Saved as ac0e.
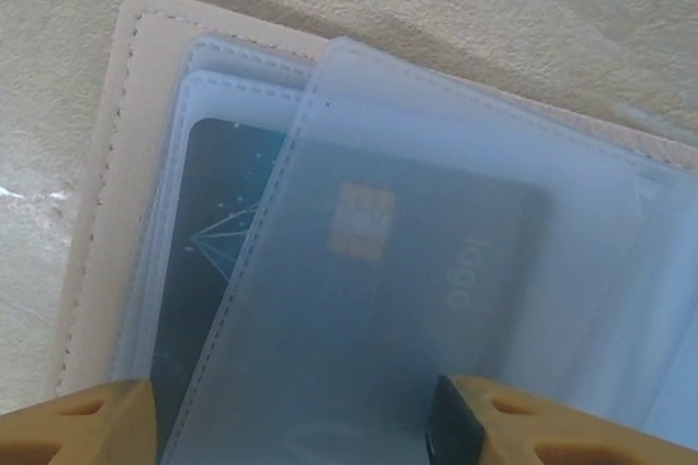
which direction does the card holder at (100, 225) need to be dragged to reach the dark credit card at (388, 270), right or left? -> right
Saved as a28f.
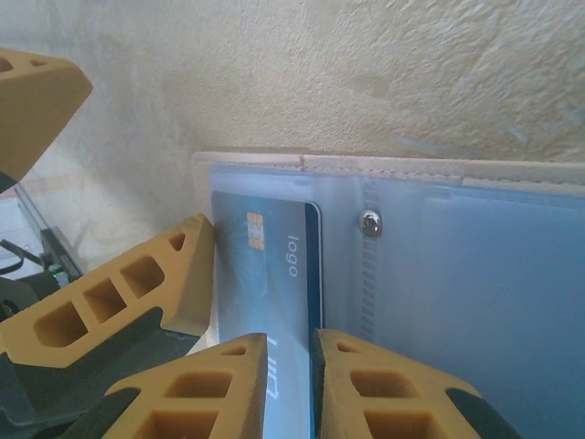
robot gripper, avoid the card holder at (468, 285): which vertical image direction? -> down
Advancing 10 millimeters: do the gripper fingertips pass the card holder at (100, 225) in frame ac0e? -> nope
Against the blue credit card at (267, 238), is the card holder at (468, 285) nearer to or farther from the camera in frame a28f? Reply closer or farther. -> closer
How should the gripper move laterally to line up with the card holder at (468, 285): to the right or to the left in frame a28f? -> right
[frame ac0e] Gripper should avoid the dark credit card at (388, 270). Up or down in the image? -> down
